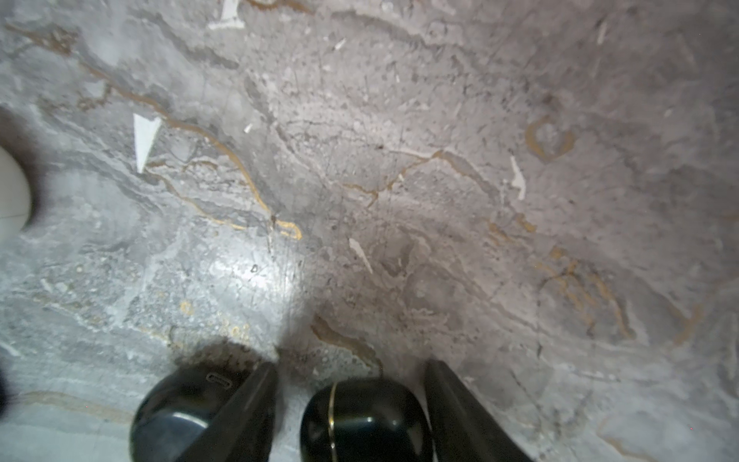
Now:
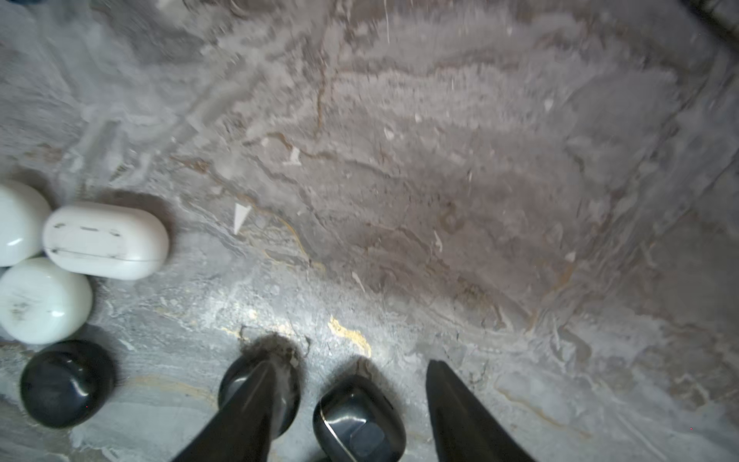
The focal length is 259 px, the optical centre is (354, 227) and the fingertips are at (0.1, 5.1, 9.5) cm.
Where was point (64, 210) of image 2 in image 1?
out of view
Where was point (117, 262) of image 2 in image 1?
out of view
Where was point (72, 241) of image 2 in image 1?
out of view
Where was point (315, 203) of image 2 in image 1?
[277, 107]
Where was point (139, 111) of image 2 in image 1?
out of view
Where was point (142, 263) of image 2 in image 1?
out of view
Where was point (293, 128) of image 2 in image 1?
out of view
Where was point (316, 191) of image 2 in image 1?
[278, 83]
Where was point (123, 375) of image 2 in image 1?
[13, 390]
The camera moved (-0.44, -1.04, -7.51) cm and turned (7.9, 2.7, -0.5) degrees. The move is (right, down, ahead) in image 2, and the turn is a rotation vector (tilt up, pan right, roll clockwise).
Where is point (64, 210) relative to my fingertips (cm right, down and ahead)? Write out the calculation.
Same point in image 1: out of view, so can't triangulate
Depth ≈ 14.3 cm
Right of the camera = (x - centre x) * depth / focal length = (64 - 354) * 14.3 / 259 = -16.0 cm
Down from the camera = (y - centre y) * depth / focal length = (210 - 227) * 14.3 / 259 = -0.9 cm
Offset = (right, down, depth) - fingertips = (-16.0, -0.9, 14.3) - (0.1, 5.1, 9.5) = (-16.1, -6.0, 4.8) cm
Between the fingers? no
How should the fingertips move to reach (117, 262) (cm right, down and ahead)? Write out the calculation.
Same point in image 1: out of view, so can't triangulate
Depth ≈ 14.4 cm
Right of the camera = (x - centre x) * depth / focal length = (117 - 354) * 14.4 / 259 = -13.2 cm
Down from the camera = (y - centre y) * depth / focal length = (262 - 227) * 14.4 / 259 = 1.9 cm
Offset = (right, down, depth) - fingertips = (-13.2, 1.9, 14.4) - (0.1, 5.1, 9.5) = (-13.3, -3.2, 4.9) cm
Between the fingers? no
